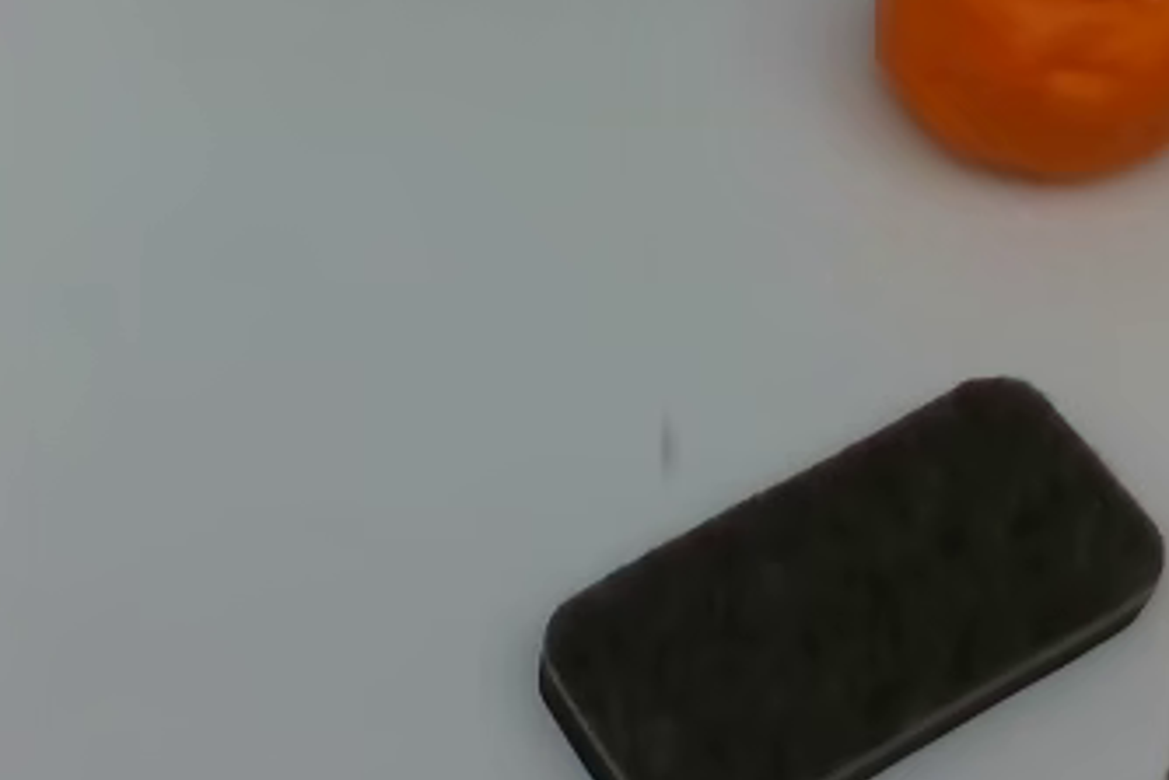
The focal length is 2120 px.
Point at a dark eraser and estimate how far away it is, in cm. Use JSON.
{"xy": [855, 613], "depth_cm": 37.9}
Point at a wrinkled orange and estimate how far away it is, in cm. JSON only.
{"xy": [1065, 1], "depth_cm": 42.0}
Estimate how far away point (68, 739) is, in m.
0.382
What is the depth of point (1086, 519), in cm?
39.0
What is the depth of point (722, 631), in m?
0.377
